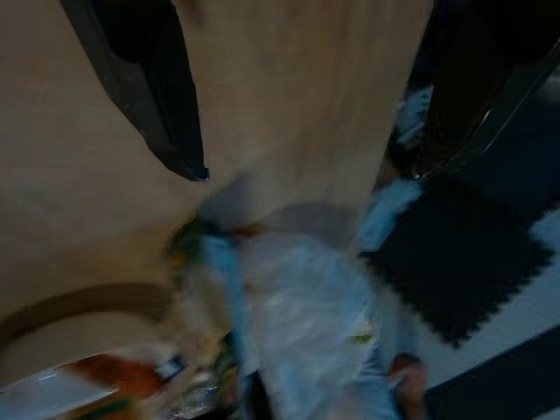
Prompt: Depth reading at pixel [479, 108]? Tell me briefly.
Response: Looks like 7.4 centimetres.

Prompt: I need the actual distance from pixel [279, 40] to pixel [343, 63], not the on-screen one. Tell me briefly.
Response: Around 5.8 centimetres, point to point.

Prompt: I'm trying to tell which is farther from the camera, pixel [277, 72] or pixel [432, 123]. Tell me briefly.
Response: Looks like pixel [277, 72].

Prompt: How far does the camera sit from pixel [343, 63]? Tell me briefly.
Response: About 24.1 centimetres from the camera.

